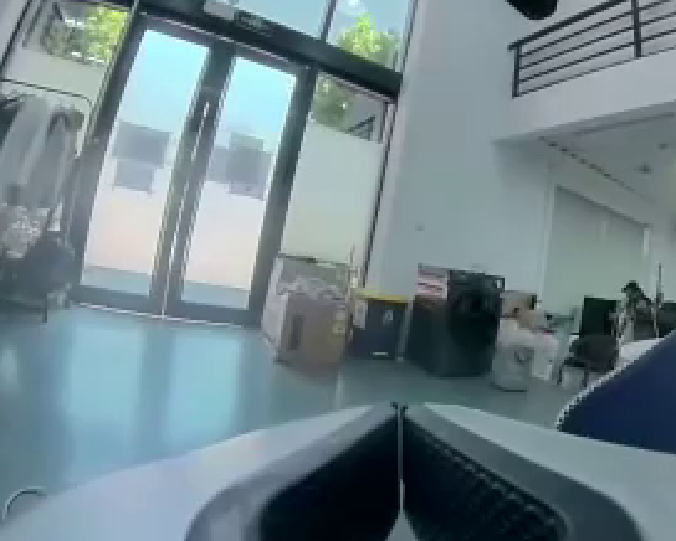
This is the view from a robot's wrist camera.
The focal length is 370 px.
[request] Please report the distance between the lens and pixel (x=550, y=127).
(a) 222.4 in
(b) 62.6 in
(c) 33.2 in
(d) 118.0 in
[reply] (d) 118.0 in
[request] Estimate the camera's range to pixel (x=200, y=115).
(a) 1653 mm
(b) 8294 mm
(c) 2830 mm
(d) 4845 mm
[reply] (c) 2830 mm
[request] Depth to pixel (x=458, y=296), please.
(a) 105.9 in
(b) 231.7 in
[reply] (a) 105.9 in
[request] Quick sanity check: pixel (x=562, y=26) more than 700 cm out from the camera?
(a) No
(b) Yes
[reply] (a) No
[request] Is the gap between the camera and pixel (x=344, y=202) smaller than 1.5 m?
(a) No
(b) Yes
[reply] (a) No
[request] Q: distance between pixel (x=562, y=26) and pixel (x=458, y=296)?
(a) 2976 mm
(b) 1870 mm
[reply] (a) 2976 mm
